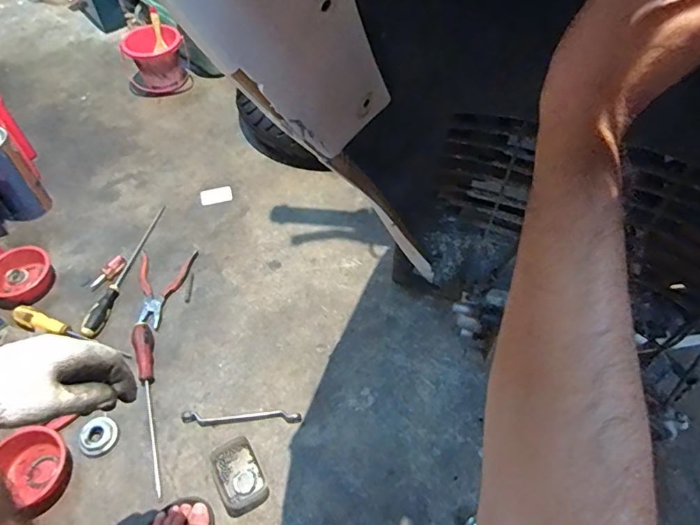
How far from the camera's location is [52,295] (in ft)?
3.351

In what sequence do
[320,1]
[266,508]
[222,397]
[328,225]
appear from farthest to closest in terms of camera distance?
[328,225] > [222,397] > [266,508] > [320,1]

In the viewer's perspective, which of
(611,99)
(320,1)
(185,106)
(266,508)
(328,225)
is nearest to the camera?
(611,99)

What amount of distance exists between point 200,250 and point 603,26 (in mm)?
951

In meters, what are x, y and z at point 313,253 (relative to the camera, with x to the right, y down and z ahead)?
(-0.080, -0.020, 1.081)

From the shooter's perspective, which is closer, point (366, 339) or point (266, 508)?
point (266, 508)

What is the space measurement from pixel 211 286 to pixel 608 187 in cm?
88.0

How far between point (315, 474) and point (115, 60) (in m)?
1.416

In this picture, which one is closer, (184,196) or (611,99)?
(611,99)

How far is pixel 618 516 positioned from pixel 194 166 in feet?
3.932

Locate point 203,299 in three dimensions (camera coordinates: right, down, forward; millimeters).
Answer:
(-295, 75, 1006)

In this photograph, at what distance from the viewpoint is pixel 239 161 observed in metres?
1.255

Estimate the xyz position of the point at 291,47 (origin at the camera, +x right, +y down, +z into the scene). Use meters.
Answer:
(-0.036, -0.132, 0.306)

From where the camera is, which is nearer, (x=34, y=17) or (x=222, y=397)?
(x=222, y=397)

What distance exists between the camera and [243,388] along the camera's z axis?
2.920 feet

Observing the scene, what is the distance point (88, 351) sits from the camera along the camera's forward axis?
44.3cm

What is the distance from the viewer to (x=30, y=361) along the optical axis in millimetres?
408

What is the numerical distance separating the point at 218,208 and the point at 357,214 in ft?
1.064

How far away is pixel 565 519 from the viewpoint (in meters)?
0.226

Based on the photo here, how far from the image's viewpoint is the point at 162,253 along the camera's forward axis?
107.9 cm

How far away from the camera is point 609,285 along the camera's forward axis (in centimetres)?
24.8

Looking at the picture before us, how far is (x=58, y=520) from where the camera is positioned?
763 mm

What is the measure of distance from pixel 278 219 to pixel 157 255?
27.4 centimetres
